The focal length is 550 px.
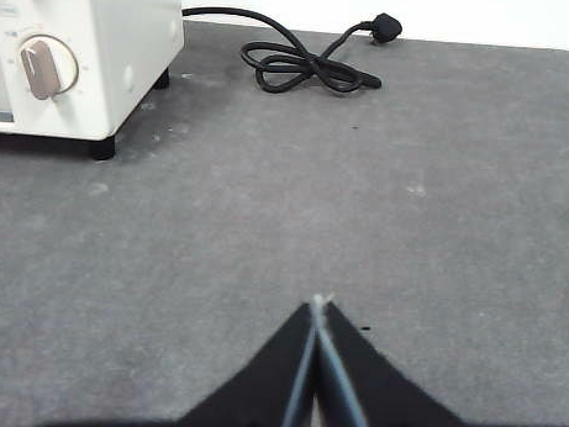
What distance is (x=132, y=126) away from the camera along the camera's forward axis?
47.2 cm

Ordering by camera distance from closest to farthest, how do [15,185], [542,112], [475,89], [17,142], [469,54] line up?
[15,185] → [17,142] → [542,112] → [475,89] → [469,54]

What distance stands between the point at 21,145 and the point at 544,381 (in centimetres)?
39.0

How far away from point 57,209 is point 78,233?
0.106 ft

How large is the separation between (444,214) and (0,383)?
28.1cm

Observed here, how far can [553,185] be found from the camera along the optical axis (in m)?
0.425

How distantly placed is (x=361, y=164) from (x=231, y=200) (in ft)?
0.377

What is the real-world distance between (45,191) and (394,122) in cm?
29.8

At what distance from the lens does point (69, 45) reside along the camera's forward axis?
1.157 feet

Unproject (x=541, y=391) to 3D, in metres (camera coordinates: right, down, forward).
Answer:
(0.123, 0.086, 0.262)

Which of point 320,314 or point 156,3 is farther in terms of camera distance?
point 156,3

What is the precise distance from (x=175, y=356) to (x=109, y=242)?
0.334 feet

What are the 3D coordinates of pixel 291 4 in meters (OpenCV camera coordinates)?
(0.010, -0.270, 0.716)

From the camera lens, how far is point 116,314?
0.295 metres

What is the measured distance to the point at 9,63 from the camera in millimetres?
364

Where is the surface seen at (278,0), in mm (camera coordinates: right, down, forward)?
(-8, -274, 716)

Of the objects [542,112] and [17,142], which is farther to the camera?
[542,112]

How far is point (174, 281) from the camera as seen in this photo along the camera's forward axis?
0.316m

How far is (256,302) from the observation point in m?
0.305

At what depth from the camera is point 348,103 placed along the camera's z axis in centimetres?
54.4

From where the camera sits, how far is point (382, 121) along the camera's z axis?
1.678ft

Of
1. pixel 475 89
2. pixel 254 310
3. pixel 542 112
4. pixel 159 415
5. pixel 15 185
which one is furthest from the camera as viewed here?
pixel 475 89

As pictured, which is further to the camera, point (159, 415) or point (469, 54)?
point (469, 54)
